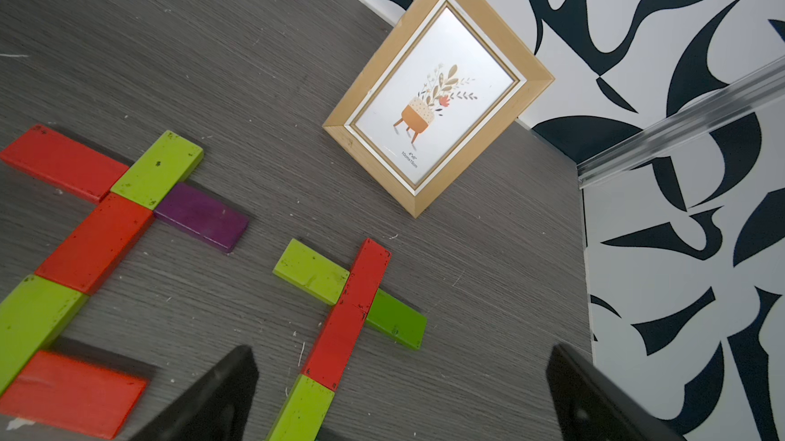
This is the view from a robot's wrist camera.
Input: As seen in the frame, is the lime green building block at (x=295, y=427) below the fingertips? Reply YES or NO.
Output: YES.
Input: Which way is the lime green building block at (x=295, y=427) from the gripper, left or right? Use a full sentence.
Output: Measured against the claw, the lime green building block at (x=295, y=427) lies left.
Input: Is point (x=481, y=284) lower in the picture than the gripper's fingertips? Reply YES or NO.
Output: NO.
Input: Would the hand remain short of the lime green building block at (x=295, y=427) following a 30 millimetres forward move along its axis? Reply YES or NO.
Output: YES
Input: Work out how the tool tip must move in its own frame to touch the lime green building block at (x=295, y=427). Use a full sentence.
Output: The hand-frame displacement from the fingertips to the lime green building block at (x=295, y=427) is 81 millimetres to the left, 152 millimetres down and 58 millimetres forward.
